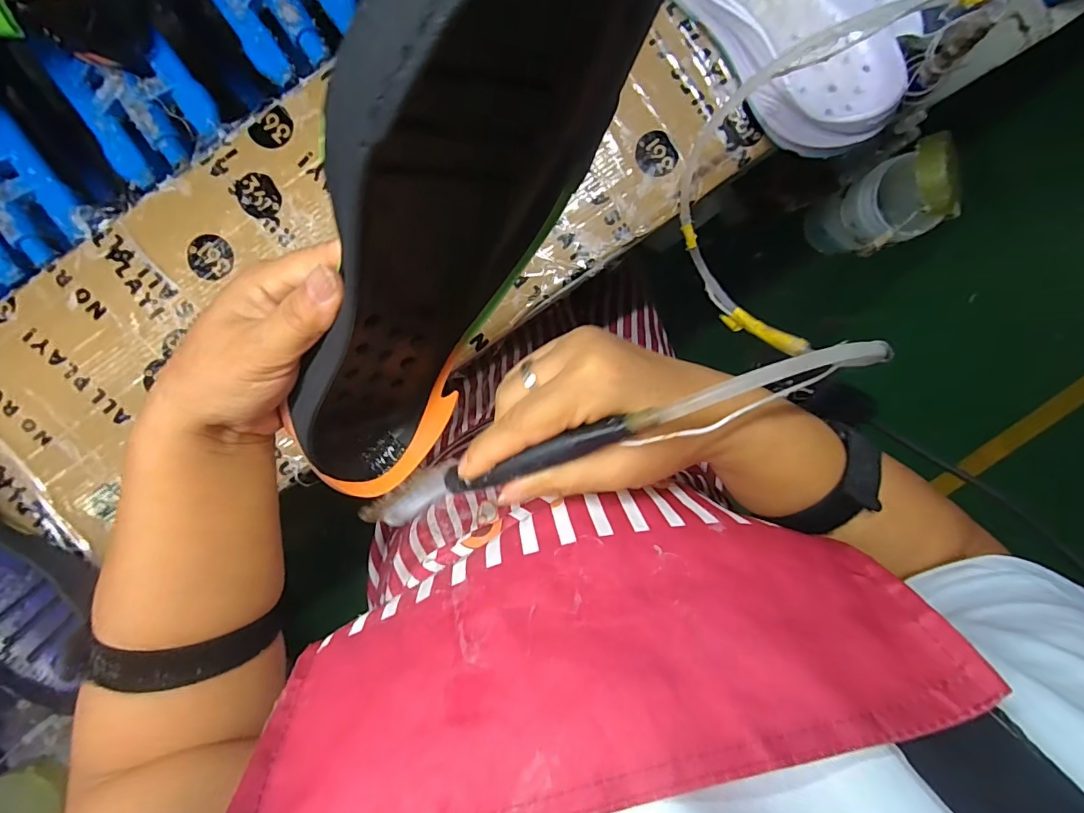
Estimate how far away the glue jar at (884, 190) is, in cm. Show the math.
Edge pixels: (810, 246), (959, 167)
True span ~ 16.8 cm
Span in pixels = sqrt((959 - 810)**2 + (246 - 167)**2) = 169 px
Focal length ~ 480 px
Depth = focal length * true span / span in pixels = 480 * 16.8 / 169 = 47.7 cm
